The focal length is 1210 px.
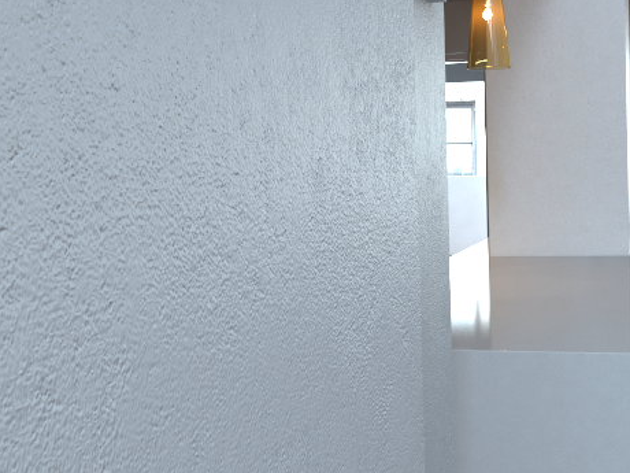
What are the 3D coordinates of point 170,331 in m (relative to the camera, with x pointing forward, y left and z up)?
(0.40, 0.05, -0.03)

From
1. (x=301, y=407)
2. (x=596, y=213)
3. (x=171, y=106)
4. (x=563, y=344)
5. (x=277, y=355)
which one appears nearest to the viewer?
(x=171, y=106)

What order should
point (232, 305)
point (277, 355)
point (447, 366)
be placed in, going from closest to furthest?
1. point (232, 305)
2. point (277, 355)
3. point (447, 366)

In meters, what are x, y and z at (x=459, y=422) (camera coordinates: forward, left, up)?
(2.82, -0.33, -0.43)

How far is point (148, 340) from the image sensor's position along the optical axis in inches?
15.2

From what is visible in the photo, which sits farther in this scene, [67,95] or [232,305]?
[232,305]

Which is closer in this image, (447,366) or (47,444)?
(47,444)

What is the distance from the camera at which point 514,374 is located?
277 cm

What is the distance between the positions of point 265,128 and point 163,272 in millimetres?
120

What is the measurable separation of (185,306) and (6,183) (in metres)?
0.12

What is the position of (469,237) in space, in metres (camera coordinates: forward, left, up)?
(16.20, -2.05, -0.02)

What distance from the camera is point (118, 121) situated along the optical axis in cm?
36

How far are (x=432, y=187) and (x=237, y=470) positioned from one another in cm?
96

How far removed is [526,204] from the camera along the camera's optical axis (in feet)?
17.5

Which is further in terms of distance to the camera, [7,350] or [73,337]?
[73,337]

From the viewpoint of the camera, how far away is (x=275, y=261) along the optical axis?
20.1 inches

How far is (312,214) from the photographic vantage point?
1.85ft

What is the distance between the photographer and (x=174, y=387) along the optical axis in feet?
1.33

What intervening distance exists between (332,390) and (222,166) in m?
0.18

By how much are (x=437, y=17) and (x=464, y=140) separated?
31.1m

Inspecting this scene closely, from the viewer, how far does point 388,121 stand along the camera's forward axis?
28.4 inches

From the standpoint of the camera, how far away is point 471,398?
2.80m

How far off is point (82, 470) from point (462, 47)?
9153 mm
